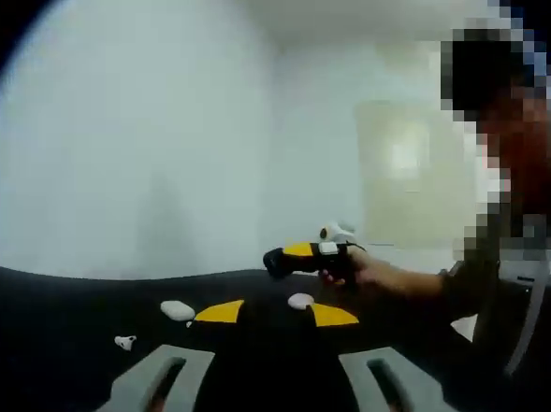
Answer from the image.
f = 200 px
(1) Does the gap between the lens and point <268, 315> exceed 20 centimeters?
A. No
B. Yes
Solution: B
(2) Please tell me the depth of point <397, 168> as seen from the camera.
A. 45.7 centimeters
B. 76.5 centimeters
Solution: B
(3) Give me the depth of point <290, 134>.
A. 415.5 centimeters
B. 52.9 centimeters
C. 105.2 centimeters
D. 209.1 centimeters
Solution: C
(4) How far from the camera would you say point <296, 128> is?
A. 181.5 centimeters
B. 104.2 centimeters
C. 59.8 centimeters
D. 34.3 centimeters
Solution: B
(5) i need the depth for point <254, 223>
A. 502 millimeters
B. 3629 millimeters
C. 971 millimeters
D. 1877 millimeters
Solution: C
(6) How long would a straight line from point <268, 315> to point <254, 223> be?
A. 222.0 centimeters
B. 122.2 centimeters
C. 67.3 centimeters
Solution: C
